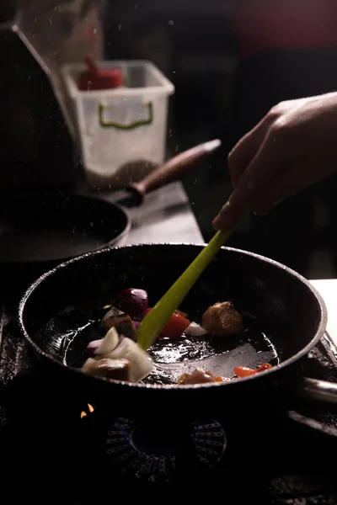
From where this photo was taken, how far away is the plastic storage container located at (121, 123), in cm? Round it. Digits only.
128
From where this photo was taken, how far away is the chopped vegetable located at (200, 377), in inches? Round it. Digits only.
28
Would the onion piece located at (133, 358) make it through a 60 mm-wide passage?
yes
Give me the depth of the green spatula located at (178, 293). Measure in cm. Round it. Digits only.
81
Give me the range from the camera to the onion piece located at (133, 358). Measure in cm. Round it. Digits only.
74
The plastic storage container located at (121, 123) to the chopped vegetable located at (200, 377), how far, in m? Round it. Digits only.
0.66
